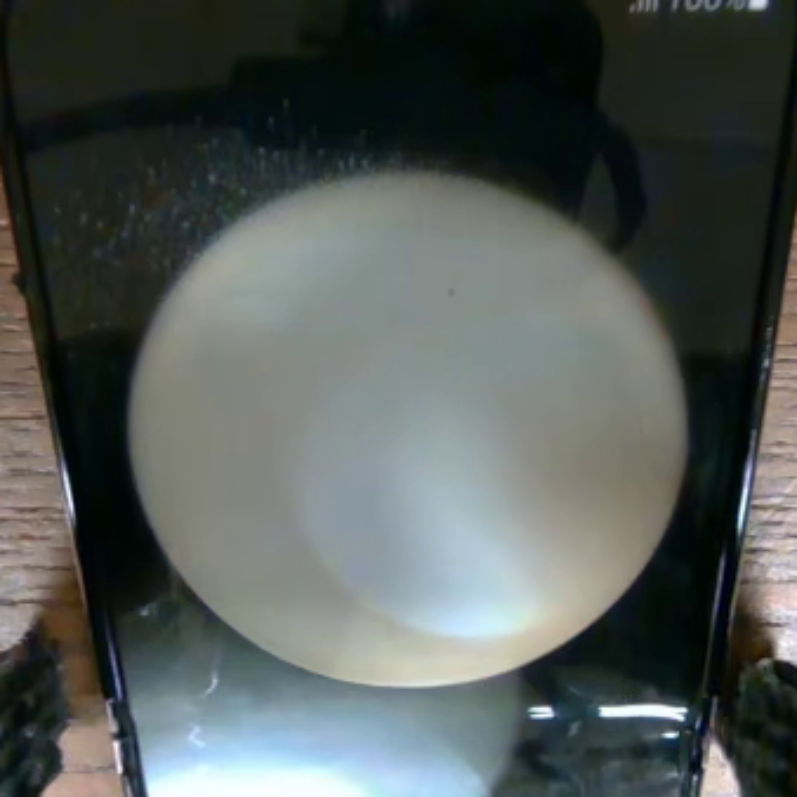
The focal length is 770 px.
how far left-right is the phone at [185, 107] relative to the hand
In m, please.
0.021 metres left
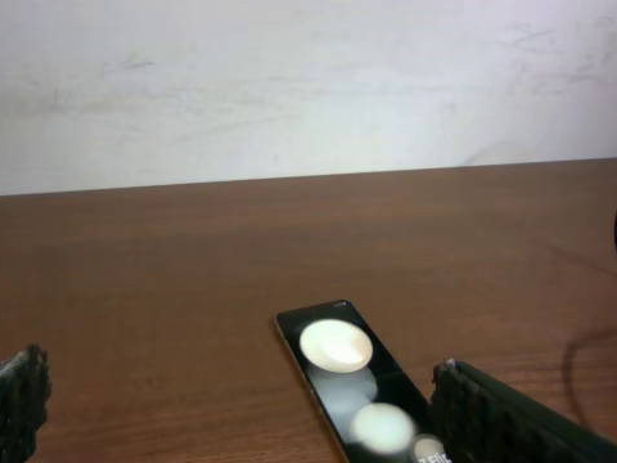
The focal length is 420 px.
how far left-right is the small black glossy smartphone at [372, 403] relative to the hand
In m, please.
0.085 metres right
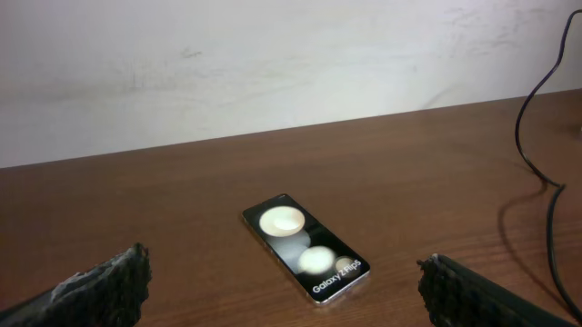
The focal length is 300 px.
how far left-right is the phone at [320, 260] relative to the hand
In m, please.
0.031 metres right
